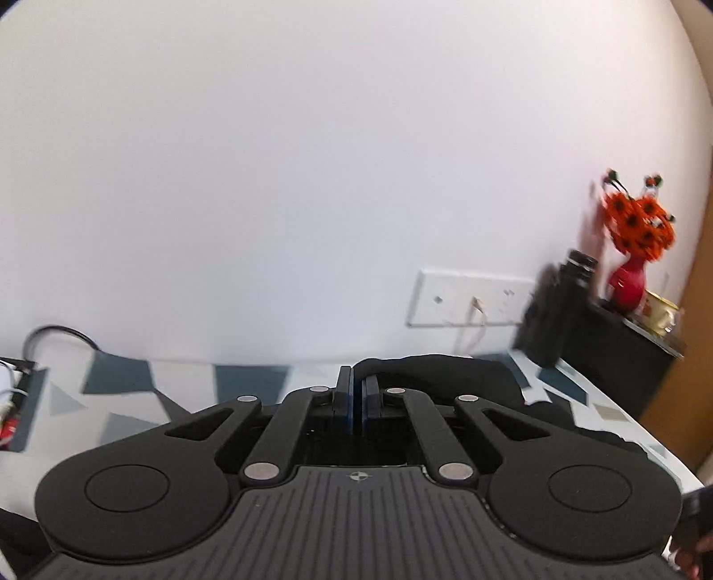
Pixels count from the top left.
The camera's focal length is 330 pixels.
Is the gap between the camera and the spot at column 301, row 195 smaller than 40 in? True or false?
=> true
closer to camera: the spot at column 437, row 18 or the spot at column 190, row 44?
=> the spot at column 190, row 44
How far is the spot at column 495, row 263 from where the picture was taken?
=> 22.9 in
Depth reading at the spot at column 437, row 565?
=> 1.4 in
Which of these is closer to the viewer: the spot at column 490, row 255 or the spot at column 104, row 219?
=> the spot at column 104, row 219
